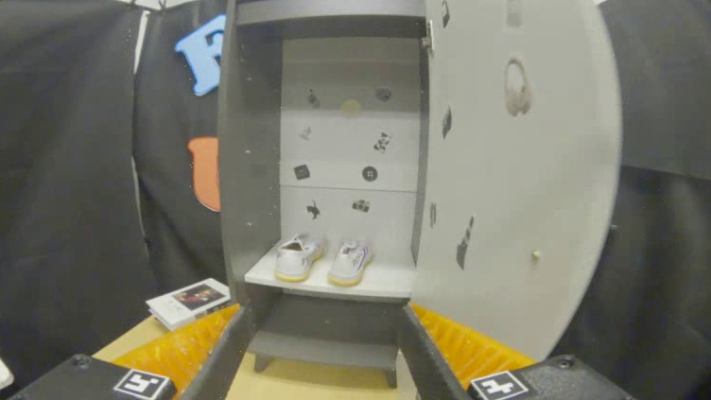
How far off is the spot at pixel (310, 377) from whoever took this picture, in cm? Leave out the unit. 61.2
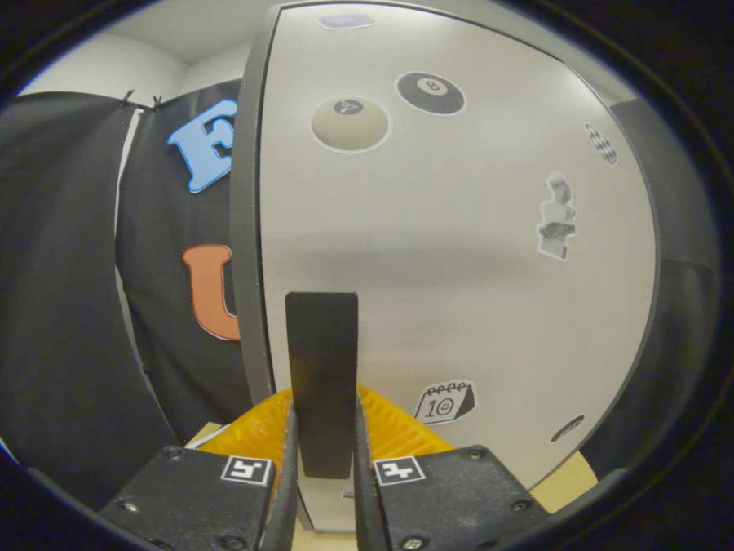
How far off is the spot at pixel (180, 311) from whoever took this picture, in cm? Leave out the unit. 69.3
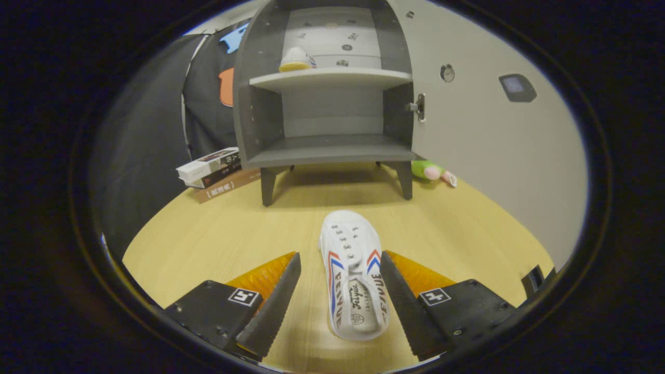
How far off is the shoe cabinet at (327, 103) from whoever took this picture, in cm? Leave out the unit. 45.4
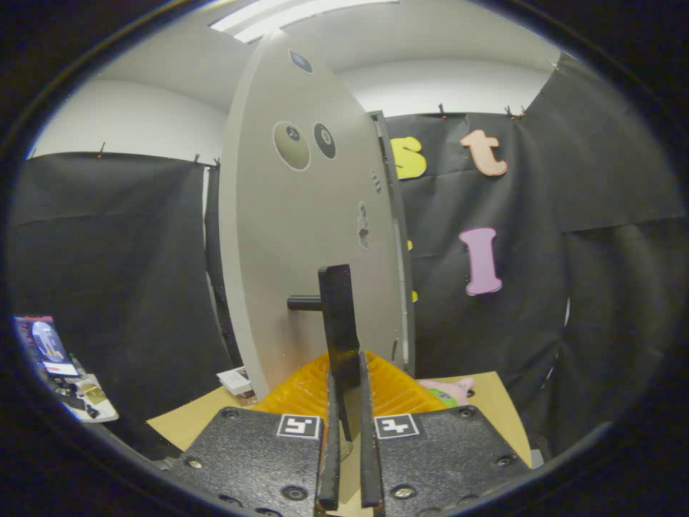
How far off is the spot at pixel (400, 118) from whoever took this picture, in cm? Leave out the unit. 96.2
